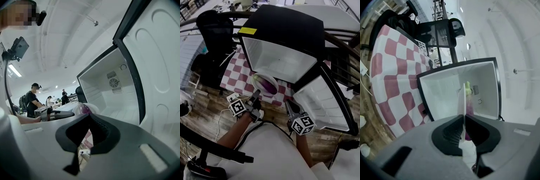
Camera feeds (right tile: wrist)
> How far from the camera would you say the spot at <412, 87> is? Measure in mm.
Depth: 299mm.
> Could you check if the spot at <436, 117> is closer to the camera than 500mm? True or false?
true
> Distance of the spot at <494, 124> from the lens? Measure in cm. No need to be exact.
It's 5cm away.
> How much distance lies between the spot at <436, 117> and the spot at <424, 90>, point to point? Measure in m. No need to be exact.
That's roughly 0.20m.
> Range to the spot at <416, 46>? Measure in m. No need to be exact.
0.35m or so.
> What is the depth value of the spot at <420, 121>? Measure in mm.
About 289mm from the camera.
